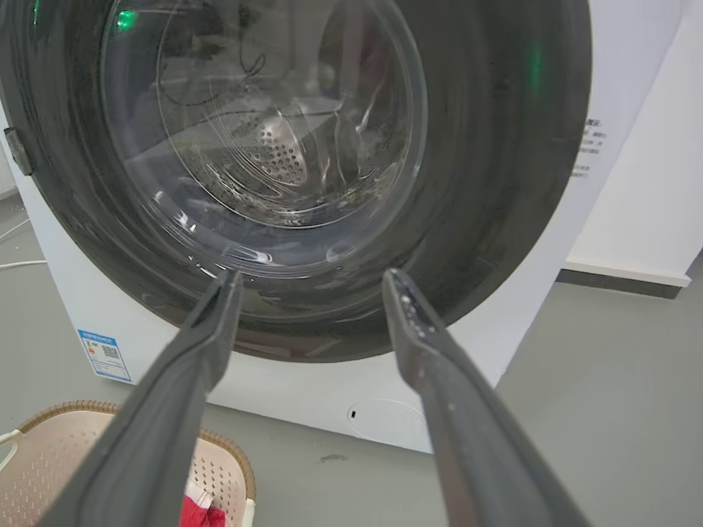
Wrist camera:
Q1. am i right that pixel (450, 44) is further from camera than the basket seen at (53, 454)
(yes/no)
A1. No

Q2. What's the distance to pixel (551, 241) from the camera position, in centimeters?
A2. Looks like 36 cm.

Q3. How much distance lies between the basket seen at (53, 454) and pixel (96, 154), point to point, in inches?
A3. The distance is about 16 in.

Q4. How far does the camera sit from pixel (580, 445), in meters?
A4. Roughly 0.68 m.

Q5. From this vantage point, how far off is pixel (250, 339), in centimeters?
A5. That's 41 cm.

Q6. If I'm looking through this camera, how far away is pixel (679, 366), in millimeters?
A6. 866 mm or so.

